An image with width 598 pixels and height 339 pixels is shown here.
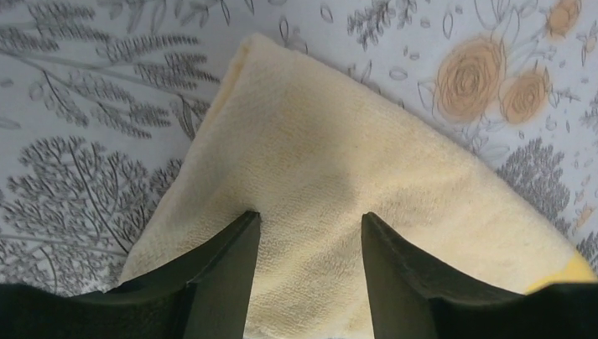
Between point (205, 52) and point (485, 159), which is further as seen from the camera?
point (485, 159)

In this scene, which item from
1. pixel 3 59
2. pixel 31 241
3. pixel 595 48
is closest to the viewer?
pixel 3 59

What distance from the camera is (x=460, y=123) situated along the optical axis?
0.169 m

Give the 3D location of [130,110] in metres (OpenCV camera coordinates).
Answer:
(-0.053, -0.019, 0.117)

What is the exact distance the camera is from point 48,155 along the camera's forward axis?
0.377ft

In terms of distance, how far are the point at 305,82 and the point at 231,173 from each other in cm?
4.3

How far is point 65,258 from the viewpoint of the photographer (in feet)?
0.435

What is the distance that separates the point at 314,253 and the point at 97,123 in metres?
0.101

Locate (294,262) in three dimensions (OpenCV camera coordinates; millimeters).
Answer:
(-2, 42, 165)

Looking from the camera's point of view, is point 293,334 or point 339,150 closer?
point 339,150

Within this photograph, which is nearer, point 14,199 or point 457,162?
point 14,199

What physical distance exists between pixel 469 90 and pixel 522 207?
0.093m

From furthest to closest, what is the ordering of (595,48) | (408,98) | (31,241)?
(595,48) → (408,98) → (31,241)

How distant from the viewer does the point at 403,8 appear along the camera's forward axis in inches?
5.20

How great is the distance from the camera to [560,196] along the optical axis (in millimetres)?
230

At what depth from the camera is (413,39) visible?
0.139 metres

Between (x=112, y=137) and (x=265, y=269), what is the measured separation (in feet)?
0.272

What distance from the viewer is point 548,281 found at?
25.3cm

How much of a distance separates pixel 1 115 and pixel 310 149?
0.315 ft

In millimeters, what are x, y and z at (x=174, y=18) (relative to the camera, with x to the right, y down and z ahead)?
(-37, -45, 109)

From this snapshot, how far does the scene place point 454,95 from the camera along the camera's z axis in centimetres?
15.9

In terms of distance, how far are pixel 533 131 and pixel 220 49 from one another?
6.69 inches

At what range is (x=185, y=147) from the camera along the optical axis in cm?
12.8
